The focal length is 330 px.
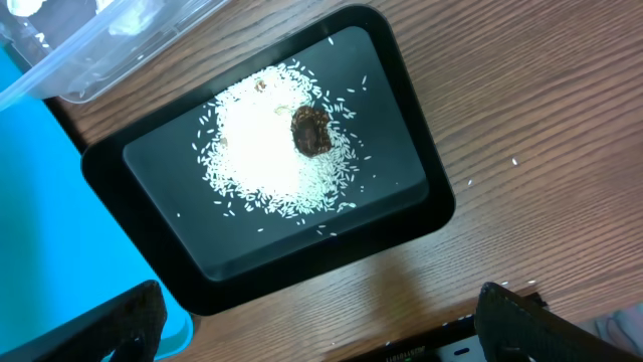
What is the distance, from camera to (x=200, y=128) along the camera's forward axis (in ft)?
0.957

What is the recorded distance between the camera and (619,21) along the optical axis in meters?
0.250

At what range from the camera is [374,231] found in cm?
31.2

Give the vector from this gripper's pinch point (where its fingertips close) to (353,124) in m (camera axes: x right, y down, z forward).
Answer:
(0.030, -0.083, 0.189)

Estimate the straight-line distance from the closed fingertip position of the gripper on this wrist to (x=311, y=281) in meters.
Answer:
0.262

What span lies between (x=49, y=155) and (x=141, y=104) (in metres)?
0.109

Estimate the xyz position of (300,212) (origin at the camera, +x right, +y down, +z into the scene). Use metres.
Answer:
(-0.017, 0.032, 0.316)

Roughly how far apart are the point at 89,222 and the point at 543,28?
448 mm

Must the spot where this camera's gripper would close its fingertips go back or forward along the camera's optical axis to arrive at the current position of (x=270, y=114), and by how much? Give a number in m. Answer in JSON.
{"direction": "forward", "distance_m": 0.188}

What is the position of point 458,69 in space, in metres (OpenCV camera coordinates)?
(0.115, -0.090, 0.267)

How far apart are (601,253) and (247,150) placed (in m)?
0.360

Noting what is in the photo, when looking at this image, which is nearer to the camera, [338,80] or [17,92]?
[17,92]

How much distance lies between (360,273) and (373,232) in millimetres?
55

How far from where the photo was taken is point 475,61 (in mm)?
265

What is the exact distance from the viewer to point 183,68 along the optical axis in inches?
10.90

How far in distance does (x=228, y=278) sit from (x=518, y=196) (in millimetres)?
300

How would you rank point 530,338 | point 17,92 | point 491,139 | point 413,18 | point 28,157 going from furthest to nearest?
1. point 28,157
2. point 491,139
3. point 413,18
4. point 17,92
5. point 530,338

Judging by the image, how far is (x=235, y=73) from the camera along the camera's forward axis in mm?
275

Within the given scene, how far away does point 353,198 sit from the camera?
0.308 metres

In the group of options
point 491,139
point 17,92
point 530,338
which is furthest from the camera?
point 491,139

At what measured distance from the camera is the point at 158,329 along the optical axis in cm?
9.3

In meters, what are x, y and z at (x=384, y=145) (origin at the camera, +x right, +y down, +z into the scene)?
(0.058, -0.030, 0.289)

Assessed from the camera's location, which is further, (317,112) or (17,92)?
(317,112)

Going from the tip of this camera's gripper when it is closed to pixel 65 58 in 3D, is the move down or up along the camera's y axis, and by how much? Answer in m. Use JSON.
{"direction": "up", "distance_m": 0.103}

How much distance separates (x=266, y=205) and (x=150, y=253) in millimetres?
117

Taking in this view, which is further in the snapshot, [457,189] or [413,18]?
[457,189]

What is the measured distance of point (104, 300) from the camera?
364mm
